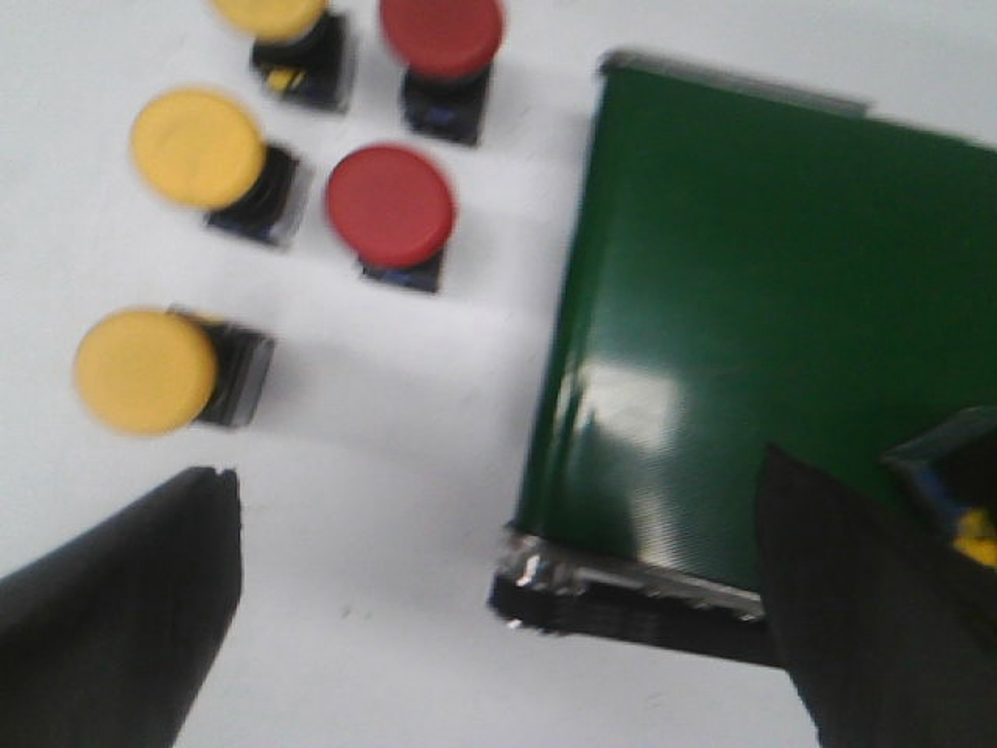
How far in the gripper's pointing direction does the yellow button near column 147, row 362 lie beyond the fingertips? Reply in plain English. The yellow button near column 147, row 362 is 10.5 cm ahead.
Is the yellow button near column 147, row 362 sitting left or right of the fingertips? Reply in plain English. From what I can see, left.
